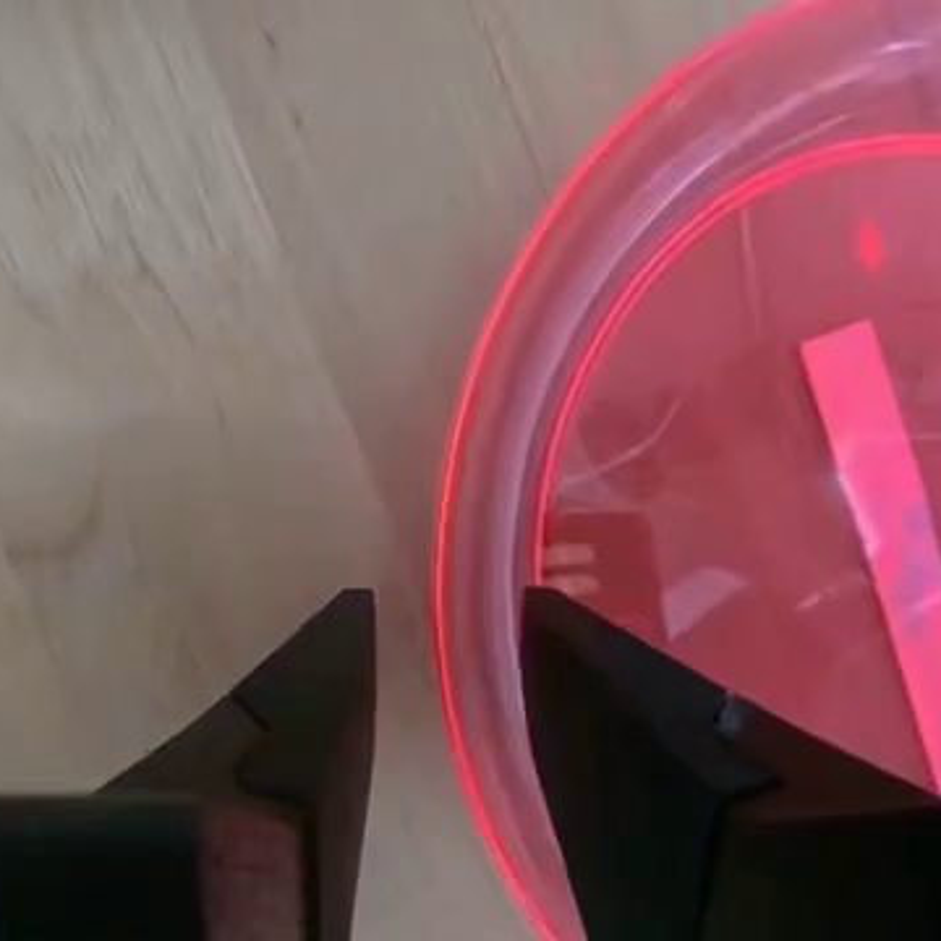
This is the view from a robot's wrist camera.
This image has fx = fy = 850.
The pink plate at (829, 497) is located 0.061 m from the end effector's fingertips.
